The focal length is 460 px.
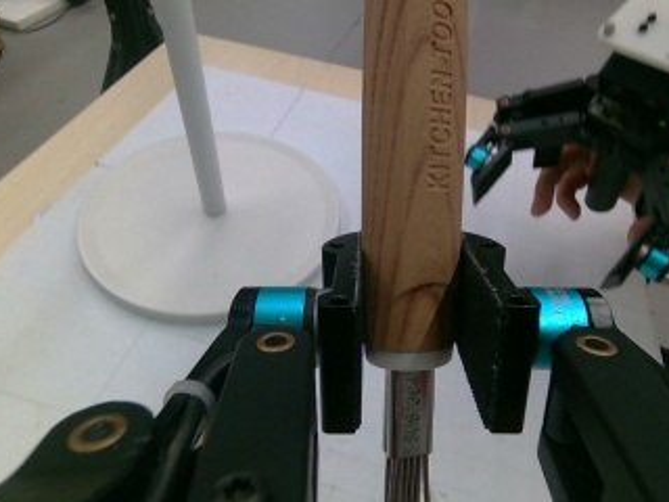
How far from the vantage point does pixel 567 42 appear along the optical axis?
2062 mm

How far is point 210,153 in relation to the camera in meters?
0.34

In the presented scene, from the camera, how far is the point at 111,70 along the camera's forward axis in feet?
4.00

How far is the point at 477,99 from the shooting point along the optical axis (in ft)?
1.88

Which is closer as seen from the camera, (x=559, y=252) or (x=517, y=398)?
(x=517, y=398)

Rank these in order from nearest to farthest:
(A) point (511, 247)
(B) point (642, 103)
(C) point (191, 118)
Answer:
(B) point (642, 103) < (C) point (191, 118) < (A) point (511, 247)

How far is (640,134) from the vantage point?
254 mm

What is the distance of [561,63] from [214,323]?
2121 millimetres

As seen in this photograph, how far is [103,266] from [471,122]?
418 millimetres

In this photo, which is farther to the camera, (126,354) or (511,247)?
(511,247)

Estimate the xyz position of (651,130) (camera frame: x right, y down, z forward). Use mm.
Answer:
(186, -71, 252)

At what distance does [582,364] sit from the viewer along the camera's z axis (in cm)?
6.3

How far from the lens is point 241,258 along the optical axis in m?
0.35

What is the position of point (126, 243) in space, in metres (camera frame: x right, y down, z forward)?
(-0.156, -0.005, 0.353)

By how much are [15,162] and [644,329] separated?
59.59 inches

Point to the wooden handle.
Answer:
(414, 157)

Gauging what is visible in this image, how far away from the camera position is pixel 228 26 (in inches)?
74.37

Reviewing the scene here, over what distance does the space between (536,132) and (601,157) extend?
5.1cm
